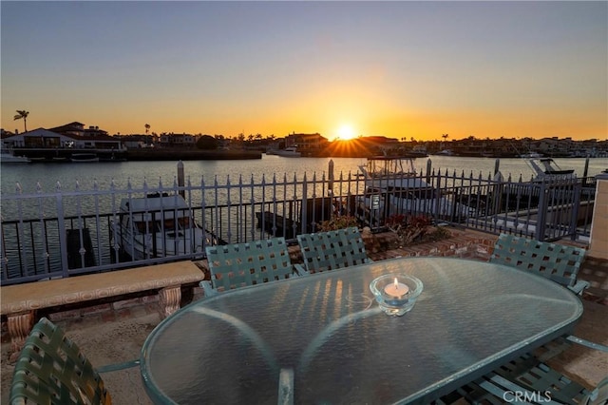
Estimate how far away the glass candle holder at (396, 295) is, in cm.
208.4
